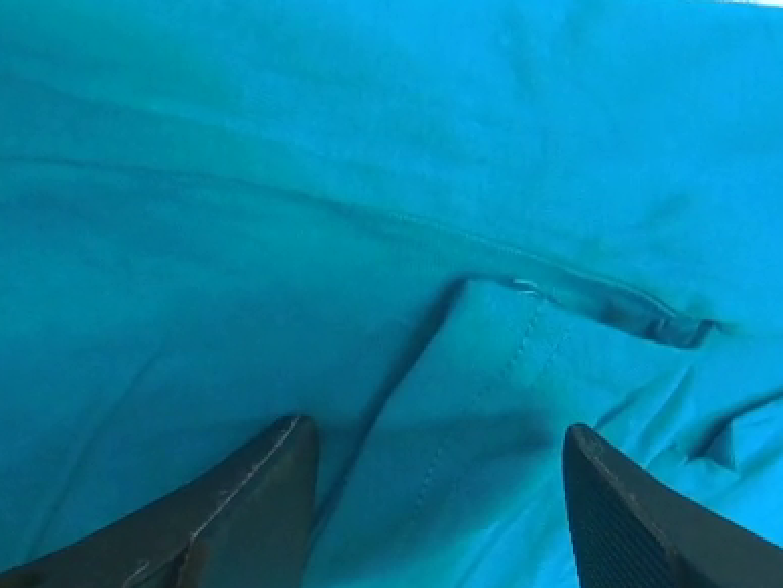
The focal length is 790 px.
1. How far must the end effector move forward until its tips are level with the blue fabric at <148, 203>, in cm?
1.7 cm
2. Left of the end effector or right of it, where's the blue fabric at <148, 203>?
Left
